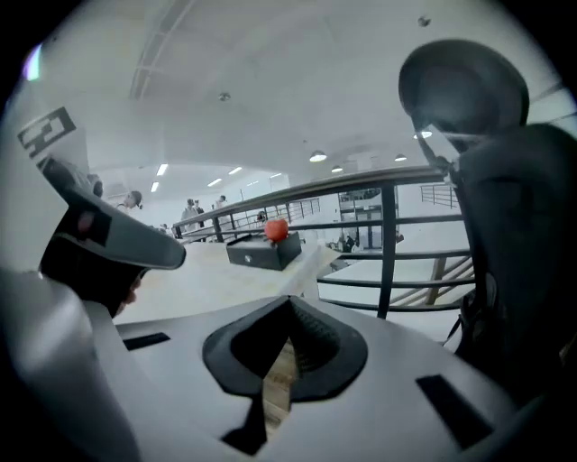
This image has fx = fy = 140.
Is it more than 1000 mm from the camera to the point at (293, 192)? No.
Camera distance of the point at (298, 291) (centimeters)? About 35.2 cm.
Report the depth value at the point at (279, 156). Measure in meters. About 4.692 m.
